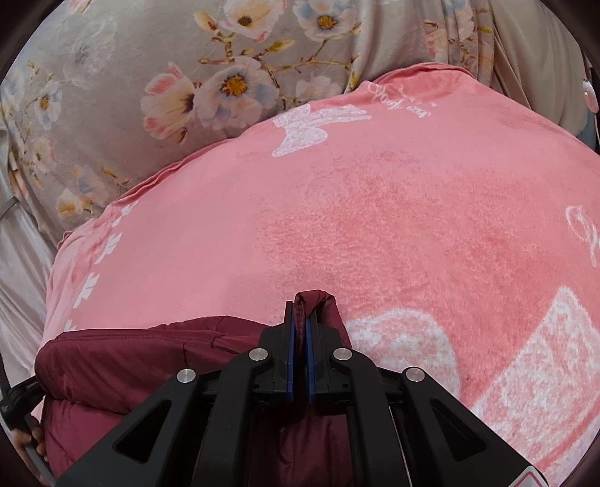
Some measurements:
How far does the camera sit from the surface at (254,129)?
=> around 55.8 centimetres
Compared with the surface at (326,227), is the surface at (254,206) closer to the camera? (yes/no)
=> no
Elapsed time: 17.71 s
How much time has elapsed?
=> The elapsed time is 17.71 s.
What is the distance between the camera and the surface at (379,254)?
=> around 16.6 centimetres
Which one is farther, camera-wise: the pink blanket at pixel (394,210) or the surface at (469,257)?
=> the pink blanket at pixel (394,210)
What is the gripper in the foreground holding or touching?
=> It is pinching a fold of maroon fabric that looks like part of a padded garment.
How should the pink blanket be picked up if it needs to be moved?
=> Clear anything lying on it first, then grip it by an edge and lift gently so it doesn't snag.
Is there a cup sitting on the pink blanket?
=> No, there is no cup on the pink blanket.
